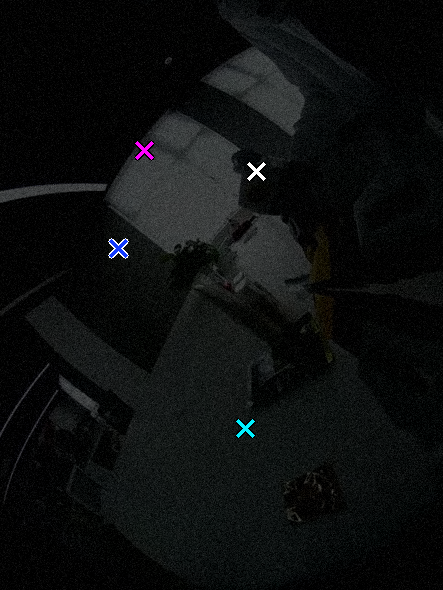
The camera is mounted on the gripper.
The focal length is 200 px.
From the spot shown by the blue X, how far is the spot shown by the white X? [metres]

3.08 m.

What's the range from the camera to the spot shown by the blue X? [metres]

2.73 m.

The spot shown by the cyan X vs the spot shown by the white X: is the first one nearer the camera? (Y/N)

N.

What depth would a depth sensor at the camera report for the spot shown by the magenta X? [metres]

2.14 m.

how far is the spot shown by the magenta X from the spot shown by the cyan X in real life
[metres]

3.19 m.

